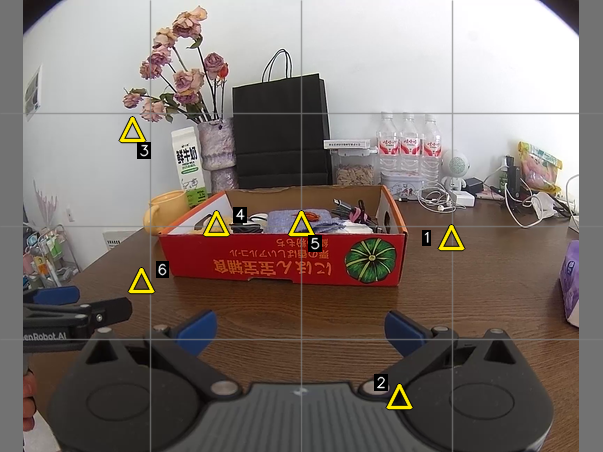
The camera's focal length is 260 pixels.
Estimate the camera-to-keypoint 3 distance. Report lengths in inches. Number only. 32.0
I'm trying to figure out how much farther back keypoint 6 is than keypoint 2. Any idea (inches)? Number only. 12.1
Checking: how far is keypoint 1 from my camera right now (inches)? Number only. 15.9
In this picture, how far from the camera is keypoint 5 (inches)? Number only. 13.1
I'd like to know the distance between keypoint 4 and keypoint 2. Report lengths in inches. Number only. 14.8
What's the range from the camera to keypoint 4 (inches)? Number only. 15.2
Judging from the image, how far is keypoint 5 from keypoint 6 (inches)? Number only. 10.8
